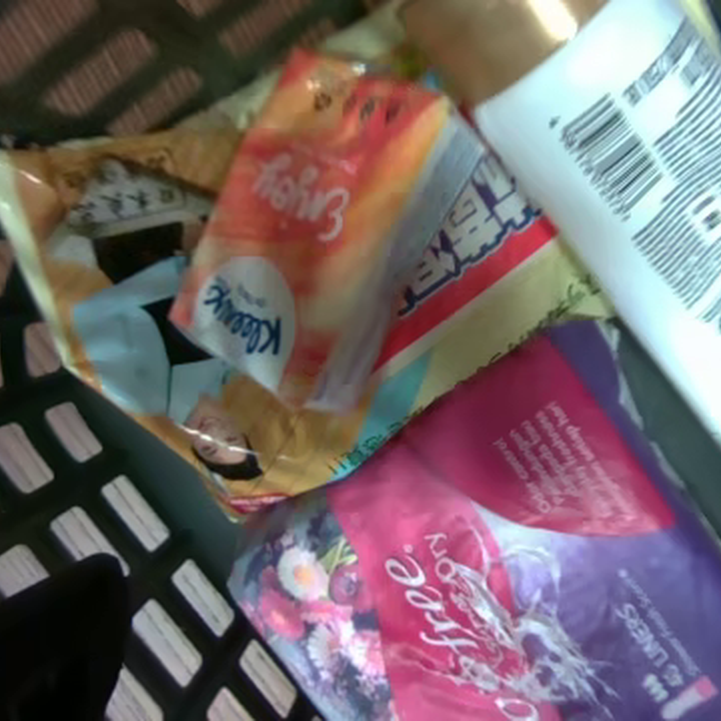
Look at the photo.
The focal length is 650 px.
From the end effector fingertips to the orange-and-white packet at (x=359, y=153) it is 9.7 cm.
